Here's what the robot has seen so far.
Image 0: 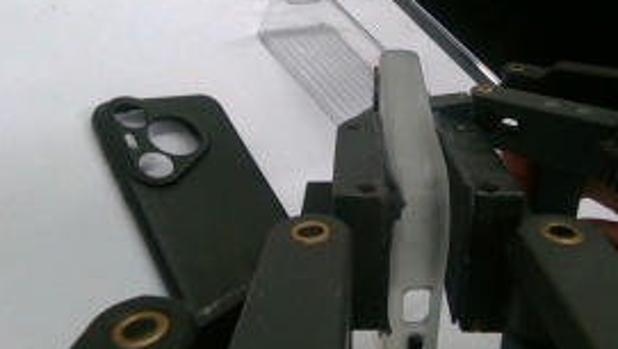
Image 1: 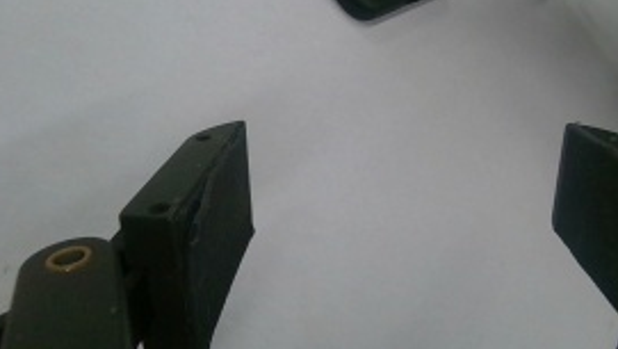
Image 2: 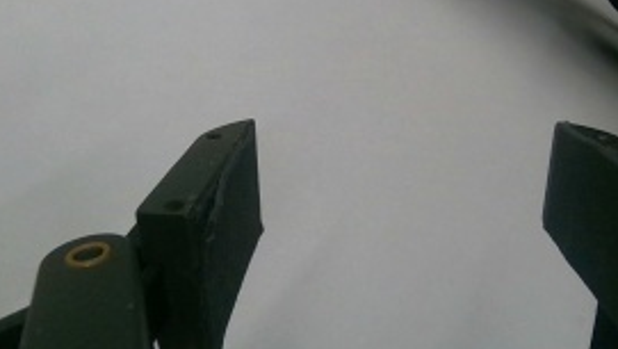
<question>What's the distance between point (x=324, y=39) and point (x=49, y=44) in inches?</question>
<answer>Around 5.0 inches, point to point.</answer>
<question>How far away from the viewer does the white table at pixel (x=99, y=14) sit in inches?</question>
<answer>Depth: 8.8 inches.</answer>
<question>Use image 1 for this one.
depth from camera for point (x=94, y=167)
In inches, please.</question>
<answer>Roughly 6.2 inches from the viewpoint.</answer>
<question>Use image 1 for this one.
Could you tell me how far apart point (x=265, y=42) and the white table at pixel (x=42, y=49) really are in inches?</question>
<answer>The distance is about 3.1 inches.</answer>
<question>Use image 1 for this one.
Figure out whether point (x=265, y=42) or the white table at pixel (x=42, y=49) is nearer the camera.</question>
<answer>The nearer one is the white table at pixel (x=42, y=49).</answer>
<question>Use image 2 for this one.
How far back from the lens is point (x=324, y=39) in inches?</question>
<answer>The depth is 10.3 inches.</answer>
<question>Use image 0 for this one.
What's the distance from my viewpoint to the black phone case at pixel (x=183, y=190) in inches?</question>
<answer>Looks like 10.5 inches.</answer>
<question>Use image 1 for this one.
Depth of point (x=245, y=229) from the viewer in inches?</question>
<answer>4.2 inches.</answer>
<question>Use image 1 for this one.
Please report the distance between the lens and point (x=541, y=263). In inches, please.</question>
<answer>Roughly 8.6 inches.</answer>
